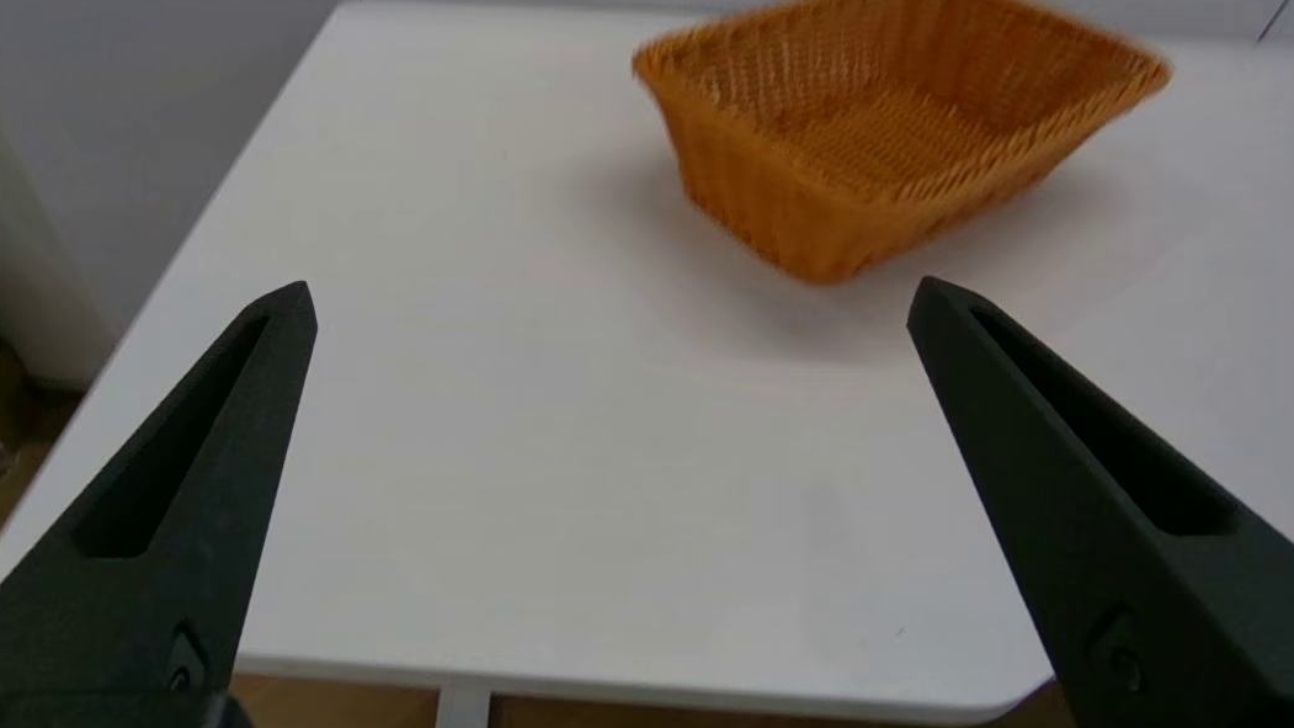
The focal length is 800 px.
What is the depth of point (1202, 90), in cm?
64.8
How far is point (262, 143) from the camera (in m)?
0.542
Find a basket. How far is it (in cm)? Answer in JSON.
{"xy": [879, 104], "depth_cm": 59.7}
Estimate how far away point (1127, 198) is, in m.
0.531
